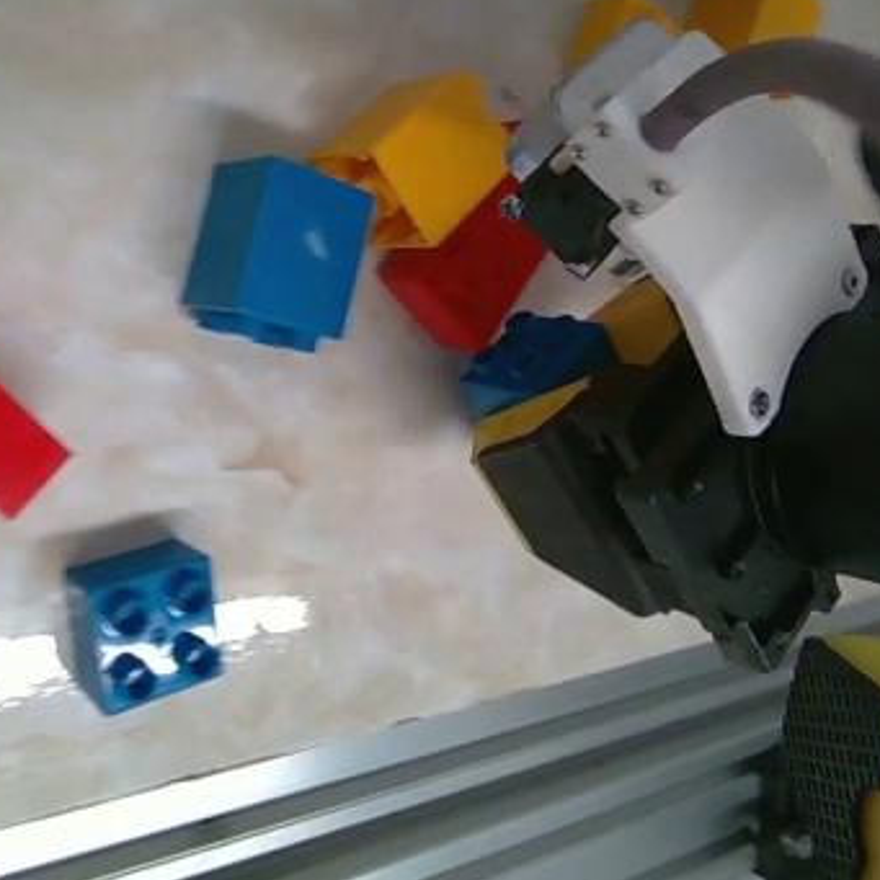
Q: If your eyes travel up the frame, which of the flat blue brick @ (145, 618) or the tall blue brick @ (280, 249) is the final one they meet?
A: the tall blue brick
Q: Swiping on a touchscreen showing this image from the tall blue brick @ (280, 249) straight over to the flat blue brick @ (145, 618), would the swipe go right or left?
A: left
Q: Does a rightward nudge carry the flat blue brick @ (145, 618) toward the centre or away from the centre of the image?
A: toward the centre
